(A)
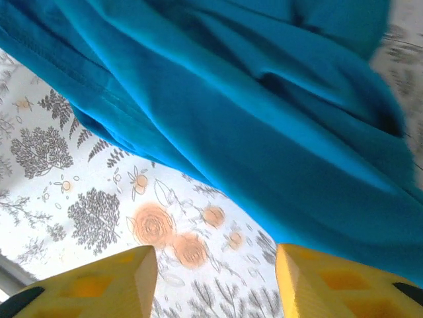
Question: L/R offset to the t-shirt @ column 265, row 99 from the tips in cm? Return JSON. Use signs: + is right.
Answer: {"right_cm": 2.8}

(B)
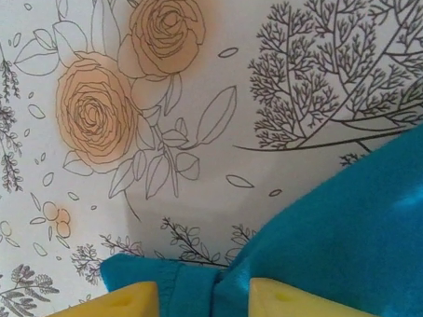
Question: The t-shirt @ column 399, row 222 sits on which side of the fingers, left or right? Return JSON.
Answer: {"answer": "right"}

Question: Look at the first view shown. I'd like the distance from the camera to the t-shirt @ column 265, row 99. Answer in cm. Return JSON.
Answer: {"answer_cm": 14.6}

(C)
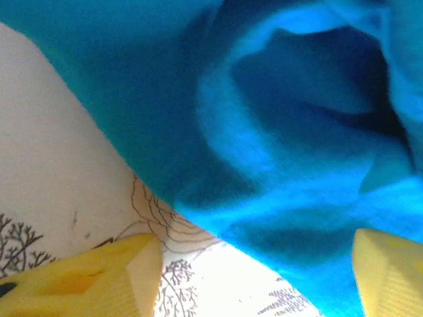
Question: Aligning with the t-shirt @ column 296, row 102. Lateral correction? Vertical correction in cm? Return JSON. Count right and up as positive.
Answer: {"right_cm": 1.2, "up_cm": 4.0}

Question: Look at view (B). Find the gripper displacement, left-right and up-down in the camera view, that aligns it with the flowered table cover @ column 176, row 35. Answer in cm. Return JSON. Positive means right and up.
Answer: {"right_cm": -0.8, "up_cm": 6.0}

